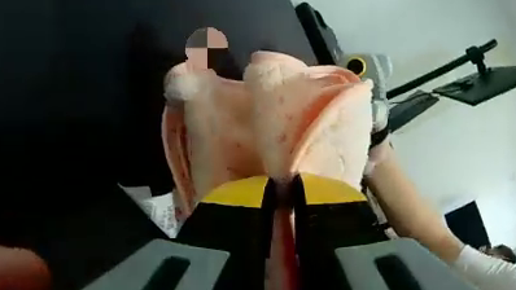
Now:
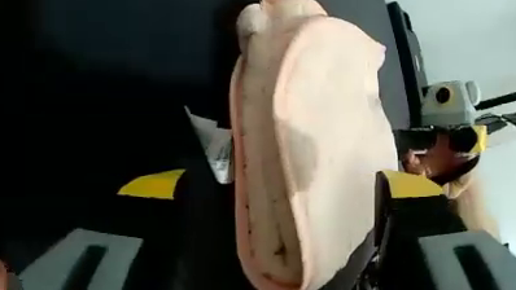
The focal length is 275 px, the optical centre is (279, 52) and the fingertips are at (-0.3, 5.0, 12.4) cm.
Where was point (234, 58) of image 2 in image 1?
[158, 105]
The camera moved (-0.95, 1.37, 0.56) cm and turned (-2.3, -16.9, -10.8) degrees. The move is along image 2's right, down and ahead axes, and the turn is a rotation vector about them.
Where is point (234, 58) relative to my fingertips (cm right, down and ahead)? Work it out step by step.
Same point in image 1: (158, 105)
Lens distortion: too large to triangulate
Depth by eye ≈ 16.4 cm
Right of the camera = (x − centre x) × depth / focal length = (234 − 279) × 16.4 / 275 = -2.7 cm
Down from the camera = (y − centre y) × depth / focal length = (58 − 52) × 16.4 / 275 = 0.4 cm
Offset = (right, down, depth) − fingertips = (-2.7, 0.4, 16.4) − (-0.3, 5.0, 12.4) = (-2.4, -4.6, 4.0) cm
Is that point where the fingertips would close? no
